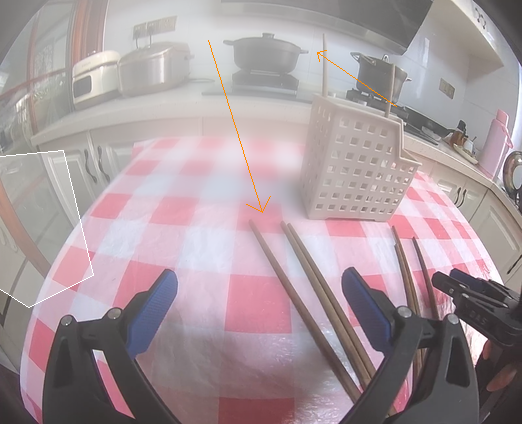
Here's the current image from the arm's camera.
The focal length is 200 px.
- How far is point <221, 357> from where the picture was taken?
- ~126 millimetres
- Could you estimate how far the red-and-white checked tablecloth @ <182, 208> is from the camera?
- ~250 millimetres
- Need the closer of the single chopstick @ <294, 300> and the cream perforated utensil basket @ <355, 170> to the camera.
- The single chopstick
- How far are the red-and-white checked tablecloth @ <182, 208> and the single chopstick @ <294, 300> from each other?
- ~176 millimetres
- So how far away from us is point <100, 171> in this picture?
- ~489 millimetres
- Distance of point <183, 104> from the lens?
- ~381 millimetres
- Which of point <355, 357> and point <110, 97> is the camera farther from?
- Point <110, 97>
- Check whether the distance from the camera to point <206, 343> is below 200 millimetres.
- Yes
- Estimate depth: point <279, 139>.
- ~456 millimetres
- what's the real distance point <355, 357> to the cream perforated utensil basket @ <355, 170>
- ~194 millimetres
